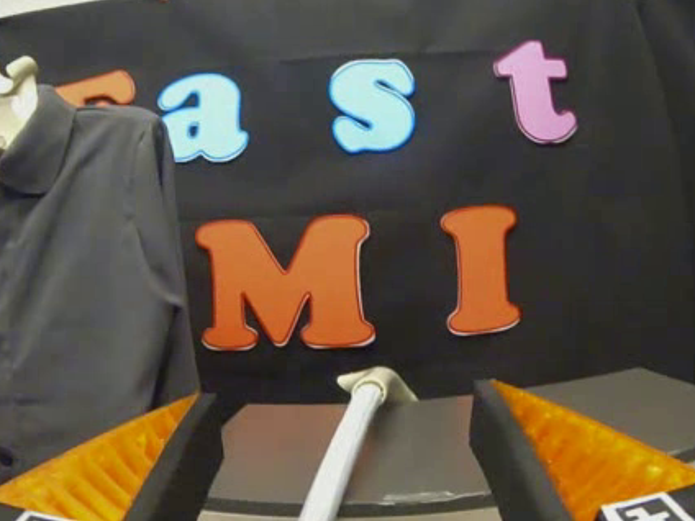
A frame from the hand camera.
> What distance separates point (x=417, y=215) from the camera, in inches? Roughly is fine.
46
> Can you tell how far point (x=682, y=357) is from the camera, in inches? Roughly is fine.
45
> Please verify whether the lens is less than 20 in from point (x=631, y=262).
no
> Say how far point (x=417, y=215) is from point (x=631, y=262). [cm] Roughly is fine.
54
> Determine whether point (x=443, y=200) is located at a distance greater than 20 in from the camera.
yes
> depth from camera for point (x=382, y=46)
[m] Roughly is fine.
1.18
